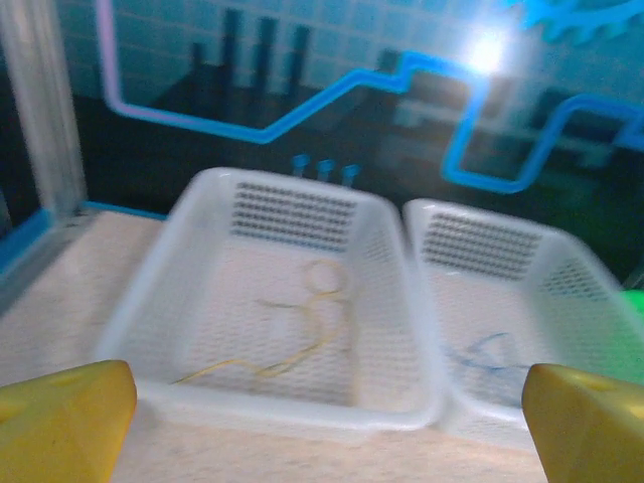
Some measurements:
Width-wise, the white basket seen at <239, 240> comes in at 25.8 centimeters.
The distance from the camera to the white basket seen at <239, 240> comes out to 56.2 centimeters.
